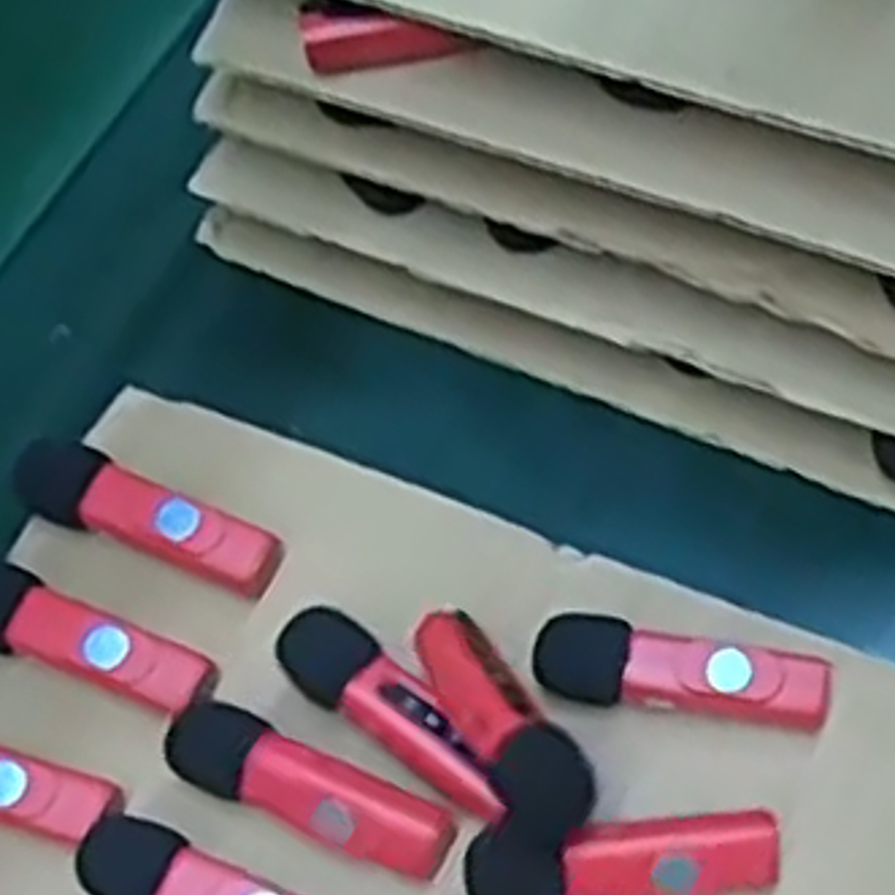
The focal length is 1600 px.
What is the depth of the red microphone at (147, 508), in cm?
37.8
